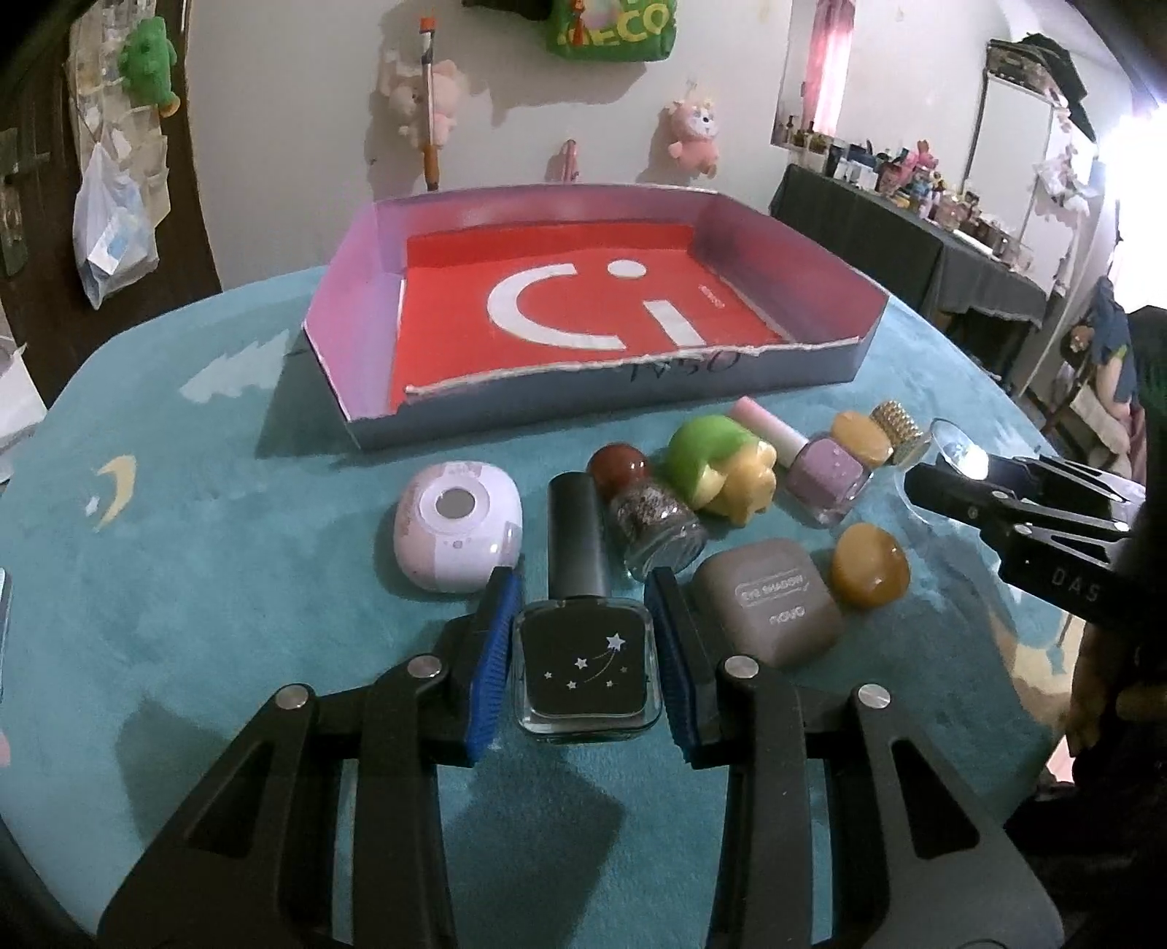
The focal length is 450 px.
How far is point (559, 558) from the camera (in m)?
0.121
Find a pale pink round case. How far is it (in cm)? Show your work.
Location: (458, 528)
Edges: (392, 528), (523, 528)
Size in pixels = 523 − 392 = 131 px
True size ≈ 4.6 cm
Depth = focal length × true size ÷ size in pixels = 450 × 4.6 ÷ 131 = 15.8 cm
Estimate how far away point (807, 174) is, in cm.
111.1
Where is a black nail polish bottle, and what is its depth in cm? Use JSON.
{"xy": [588, 669], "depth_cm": 9.8}
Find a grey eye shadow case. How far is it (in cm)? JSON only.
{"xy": [766, 603], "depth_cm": 13.6}
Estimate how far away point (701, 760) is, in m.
0.062
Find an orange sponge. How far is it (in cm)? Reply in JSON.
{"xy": [870, 566], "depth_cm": 14.8}
